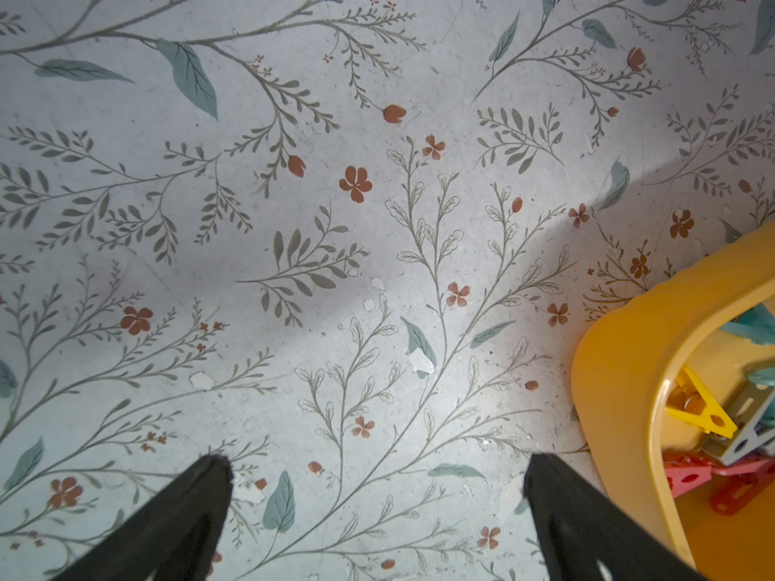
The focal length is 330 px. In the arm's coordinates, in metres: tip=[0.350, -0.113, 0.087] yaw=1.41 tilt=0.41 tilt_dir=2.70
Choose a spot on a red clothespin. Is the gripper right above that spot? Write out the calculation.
Red clothespin: at (744, 487)
Where the gripper would land: (375, 373)
Error right in the image ≈ 0.223 m
Error up in the image ≈ -0.072 m
Image right, in the arm's axes = (cos(yaw), sin(yaw)) = (cos(1.41), sin(1.41)) = (0.160, 0.987)
Image up, in the arm's axes = (-sin(yaw), cos(yaw)) = (-0.987, 0.160)
Move = error right * image right + error up * image up = 0.223 * (0.160, 0.987) + (-0.072) * (-0.987, 0.160) = (0.107, 0.209) m
New position = tip + move = (0.350, -0.113) + (0.107, 0.209) = (0.457, 0.096) m
Distance to move = sqrt(0.107^2 + 0.209^2) = 0.235 m
Lined up (within 0.02 m)? 0.235 >= 0.02, so no
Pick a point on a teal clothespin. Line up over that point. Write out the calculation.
Teal clothespin: at (756, 325)
Where the gripper would land: (375, 373)
Error right in the image ≈ 0.219 m
Error up in the image ≈ 0.021 m
Image right, in the arm's axes = (cos(yaw), sin(yaw)) = (cos(1.41), sin(1.41)) = (0.160, 0.987)
Image up, in the arm's axes = (-sin(yaw), cos(yaw)) = (-0.987, 0.160)
Move = error right * image right + error up * image up = 0.219 * (0.160, 0.987) + 0.021 * (-0.987, 0.160) = (0.014, 0.220) m
New position = tip + move = (0.350, -0.113) + (0.014, 0.220) = (0.364, 0.107) m
Distance to move = sqrt(0.014^2 + 0.220^2) = 0.220 m
Already lined up (within 0.02 m)? 0.220 >= 0.02, so no
